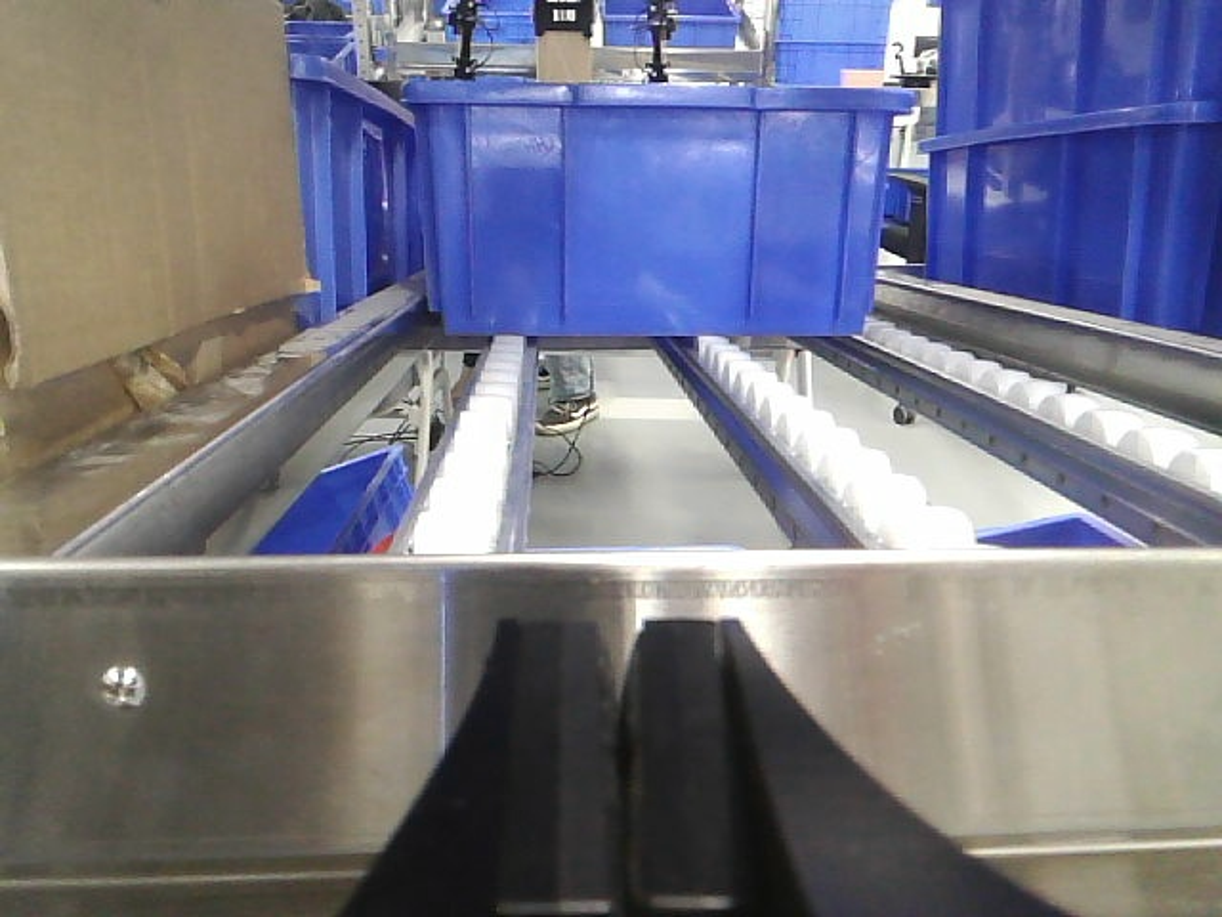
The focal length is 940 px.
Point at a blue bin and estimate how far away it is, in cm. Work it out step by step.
Location: (650, 201)
Edges: (423, 205), (880, 217)
Size in pixels = sqrt((880 - 423)^2 + (217 - 205)^2) = 457 px
Physical size ≈ 33.9 cm
Depth = focal length * physical size / size in pixels = 940 * 33.9 / 457 = 69.7 cm
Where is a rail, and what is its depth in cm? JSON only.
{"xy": [251, 707], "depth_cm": 20.2}
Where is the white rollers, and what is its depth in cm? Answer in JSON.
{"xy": [478, 478], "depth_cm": 34.4}
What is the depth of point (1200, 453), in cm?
38.2
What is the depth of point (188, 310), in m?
0.419
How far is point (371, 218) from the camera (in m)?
0.847
